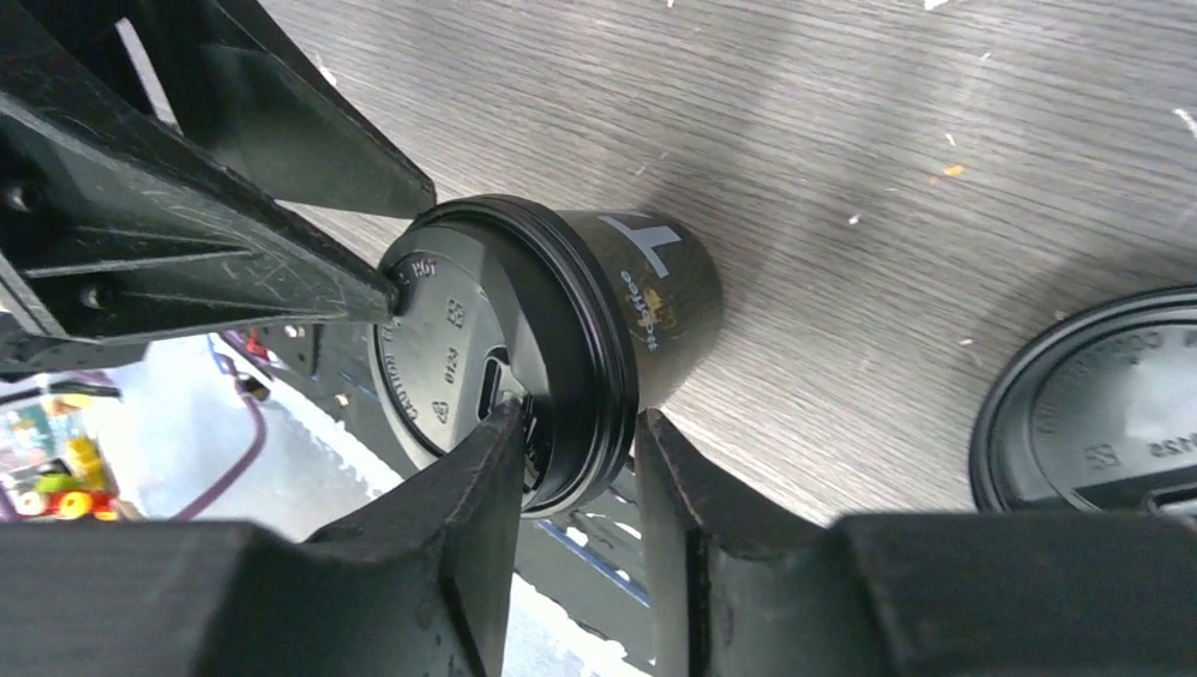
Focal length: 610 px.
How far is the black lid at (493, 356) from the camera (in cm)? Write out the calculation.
Actual span ≈ 8.4 cm
Edges: (411, 228), (586, 499)
Apparent span = √((586 - 411)² + (499 - 228)²) = 323 px
Depth = focal length × actual span / apparent span = 610 × 8.4 / 323 = 15.9 cm
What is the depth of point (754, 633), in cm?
4.8
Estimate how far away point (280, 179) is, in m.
0.193
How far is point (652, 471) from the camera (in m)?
0.106
